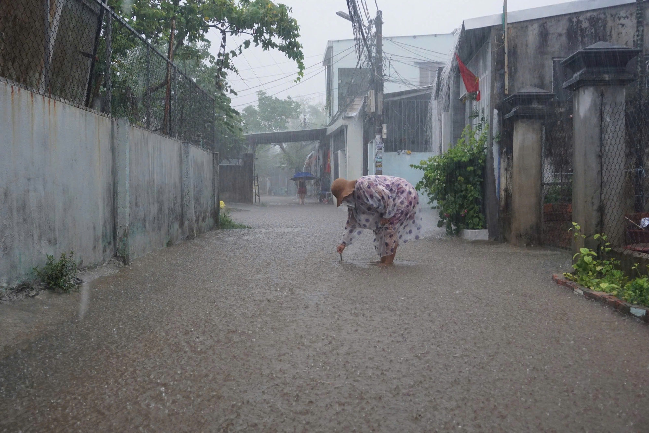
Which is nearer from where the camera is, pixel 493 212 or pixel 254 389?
pixel 254 389

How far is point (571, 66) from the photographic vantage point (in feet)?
20.8

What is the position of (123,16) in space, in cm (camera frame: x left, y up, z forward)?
(354, 353, 1022)

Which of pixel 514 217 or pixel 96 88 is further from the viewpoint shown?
pixel 514 217

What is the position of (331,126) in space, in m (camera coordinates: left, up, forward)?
(-0.34, 4.42, 28.48)

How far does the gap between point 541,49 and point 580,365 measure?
825 cm

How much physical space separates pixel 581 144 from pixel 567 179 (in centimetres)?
253

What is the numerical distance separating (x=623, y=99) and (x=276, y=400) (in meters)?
4.98

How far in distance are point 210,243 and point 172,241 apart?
0.91m

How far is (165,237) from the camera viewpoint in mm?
8672

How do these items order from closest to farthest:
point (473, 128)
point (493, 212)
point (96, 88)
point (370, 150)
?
point (96, 88) → point (493, 212) → point (473, 128) → point (370, 150)

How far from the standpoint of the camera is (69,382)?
3047mm

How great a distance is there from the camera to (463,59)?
13523mm

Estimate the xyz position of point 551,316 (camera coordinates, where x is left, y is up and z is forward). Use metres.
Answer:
(-1.76, -0.78, 4.51)

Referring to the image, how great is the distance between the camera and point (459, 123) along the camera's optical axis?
49.0ft

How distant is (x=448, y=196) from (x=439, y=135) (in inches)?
304

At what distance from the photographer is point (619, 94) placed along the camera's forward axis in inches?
234

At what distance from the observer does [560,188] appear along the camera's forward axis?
859cm

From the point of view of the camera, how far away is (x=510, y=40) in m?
10.3

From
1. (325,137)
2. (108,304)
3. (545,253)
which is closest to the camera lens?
(108,304)

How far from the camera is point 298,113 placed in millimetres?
51500

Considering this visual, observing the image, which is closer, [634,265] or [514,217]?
[634,265]

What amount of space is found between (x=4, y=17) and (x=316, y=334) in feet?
13.3
